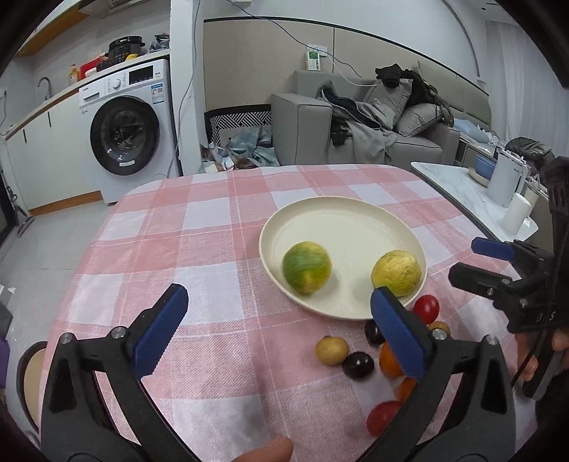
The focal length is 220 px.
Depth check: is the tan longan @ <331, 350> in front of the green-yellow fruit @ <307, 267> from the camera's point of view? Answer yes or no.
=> Yes.
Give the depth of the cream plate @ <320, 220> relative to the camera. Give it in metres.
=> Approx. 0.296 m.
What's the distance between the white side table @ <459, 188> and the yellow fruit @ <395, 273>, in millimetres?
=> Approx. 795 mm.
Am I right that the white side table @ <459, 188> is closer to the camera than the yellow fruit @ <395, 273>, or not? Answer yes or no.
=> No.
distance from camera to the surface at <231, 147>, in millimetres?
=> Approx. 1570 mm.
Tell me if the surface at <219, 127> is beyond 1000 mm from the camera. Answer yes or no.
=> Yes.
